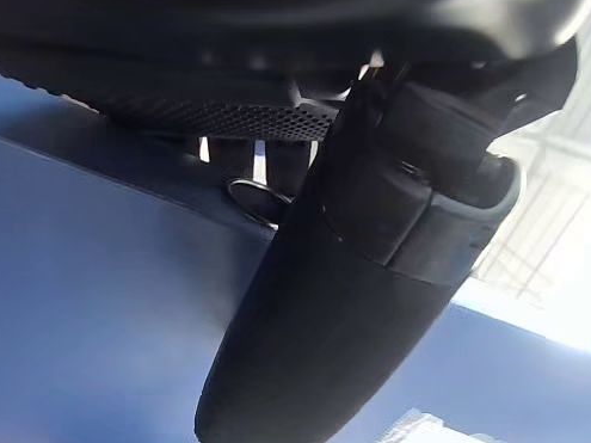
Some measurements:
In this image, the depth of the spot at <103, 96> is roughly 6.2 centimeters.
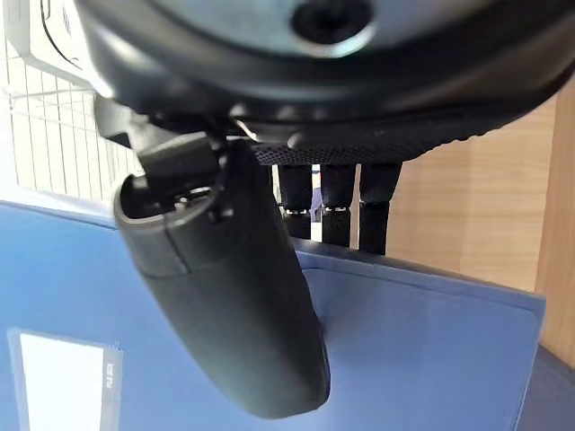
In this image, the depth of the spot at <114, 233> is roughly 11.7 centimeters.
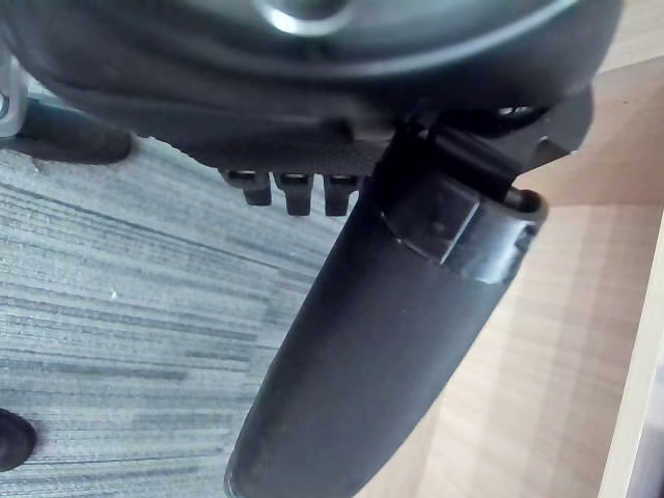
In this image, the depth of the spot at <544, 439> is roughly 58.7 centimeters.
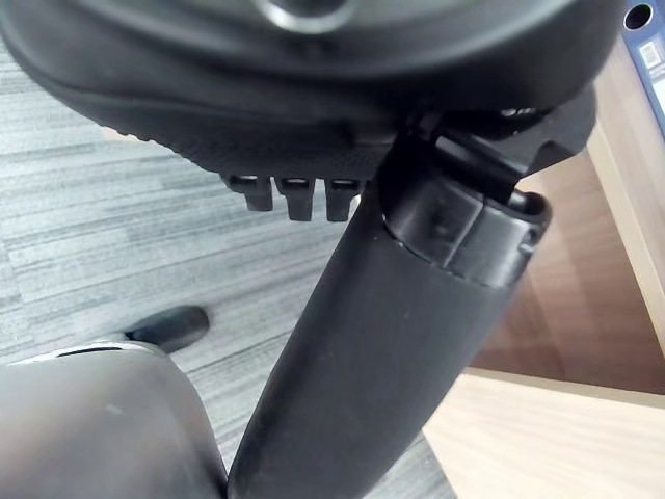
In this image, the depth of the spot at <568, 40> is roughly 4.0 centimeters.
